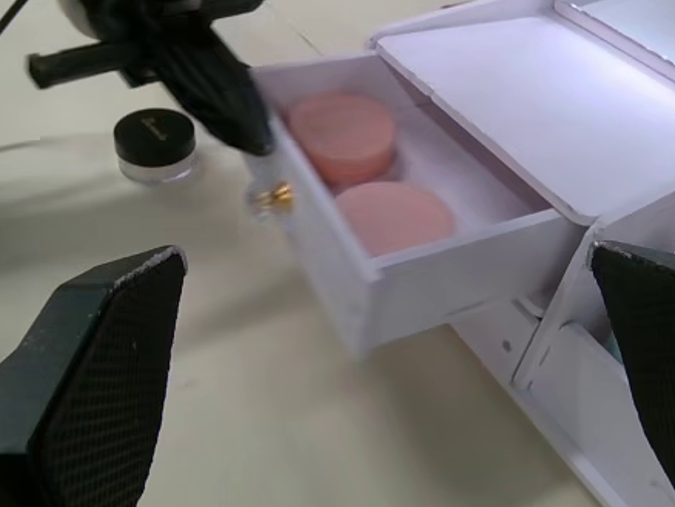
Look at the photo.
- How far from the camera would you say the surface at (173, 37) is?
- 261mm.
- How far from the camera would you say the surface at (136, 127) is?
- 409mm.
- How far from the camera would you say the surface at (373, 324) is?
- 223mm.
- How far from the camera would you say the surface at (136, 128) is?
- 407mm.
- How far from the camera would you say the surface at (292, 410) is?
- 302mm.
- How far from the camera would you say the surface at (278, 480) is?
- 278mm.
